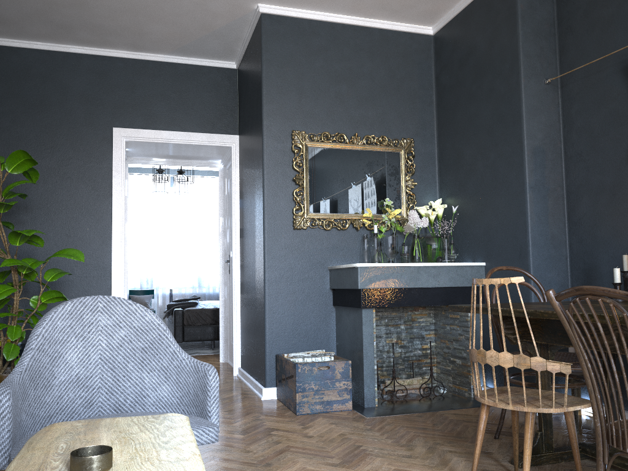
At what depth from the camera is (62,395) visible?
5.82ft

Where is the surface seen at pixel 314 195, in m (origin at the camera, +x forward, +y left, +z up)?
(4.22, -0.01, 0.38)

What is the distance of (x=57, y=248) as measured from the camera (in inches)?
186

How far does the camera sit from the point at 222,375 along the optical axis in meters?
5.12

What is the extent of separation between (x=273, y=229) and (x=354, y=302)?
0.86m

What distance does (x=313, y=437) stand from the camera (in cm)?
297

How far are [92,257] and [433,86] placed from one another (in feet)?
10.9

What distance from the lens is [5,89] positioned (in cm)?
469

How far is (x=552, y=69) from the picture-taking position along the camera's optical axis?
364 cm

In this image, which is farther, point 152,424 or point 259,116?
point 259,116

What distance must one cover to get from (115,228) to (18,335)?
151 cm

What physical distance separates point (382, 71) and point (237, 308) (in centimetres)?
248

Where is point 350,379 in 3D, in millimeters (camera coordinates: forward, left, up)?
(3594, -241, -893)

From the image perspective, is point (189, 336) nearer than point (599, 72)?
No

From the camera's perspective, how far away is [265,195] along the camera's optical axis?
4127mm

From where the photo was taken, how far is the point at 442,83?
14.8 feet

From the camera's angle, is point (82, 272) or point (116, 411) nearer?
point (116, 411)

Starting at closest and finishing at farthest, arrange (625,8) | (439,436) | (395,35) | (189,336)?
1. (439,436)
2. (625,8)
3. (395,35)
4. (189,336)

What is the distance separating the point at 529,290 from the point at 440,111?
179cm

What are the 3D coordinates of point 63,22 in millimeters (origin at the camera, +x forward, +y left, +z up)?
(4436, 2044, 1804)

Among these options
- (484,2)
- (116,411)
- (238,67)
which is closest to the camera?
(116,411)

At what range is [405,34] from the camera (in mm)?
4590

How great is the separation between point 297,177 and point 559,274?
196 cm
